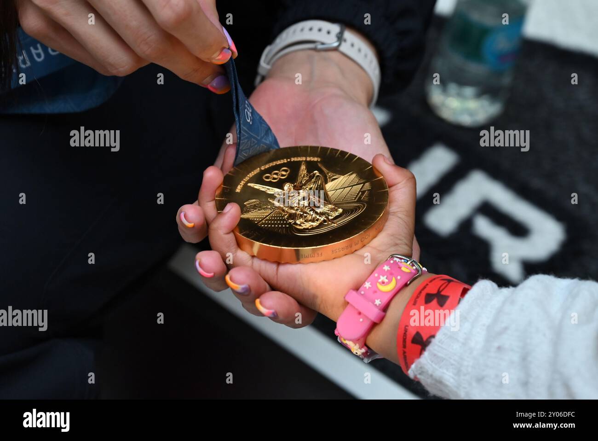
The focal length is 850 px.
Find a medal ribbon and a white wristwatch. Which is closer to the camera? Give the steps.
Medal ribbon: pixel (248, 123), depth ≈ 43.3 cm
White wristwatch: pixel (321, 42), depth ≈ 50.6 cm
Compare the depths: 43.3 < 50.6
Closer: medal ribbon
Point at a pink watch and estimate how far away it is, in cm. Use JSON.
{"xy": [374, 302], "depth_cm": 39.3}
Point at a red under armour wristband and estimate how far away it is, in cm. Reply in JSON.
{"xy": [426, 316], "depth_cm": 37.7}
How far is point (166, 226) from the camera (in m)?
0.479
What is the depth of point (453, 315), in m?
0.369
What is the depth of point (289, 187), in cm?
43.0
